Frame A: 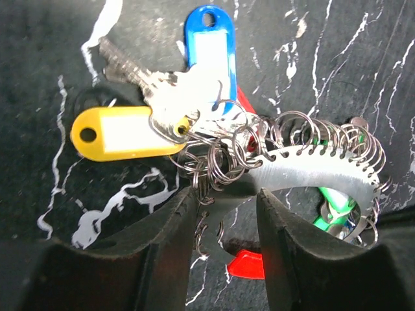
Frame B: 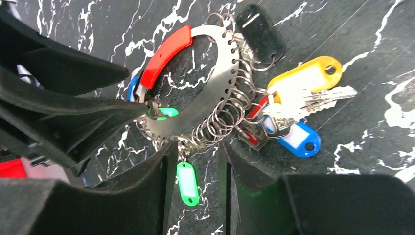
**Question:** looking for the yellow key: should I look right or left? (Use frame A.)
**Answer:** Left.

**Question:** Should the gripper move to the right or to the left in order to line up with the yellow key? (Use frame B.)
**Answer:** Right.

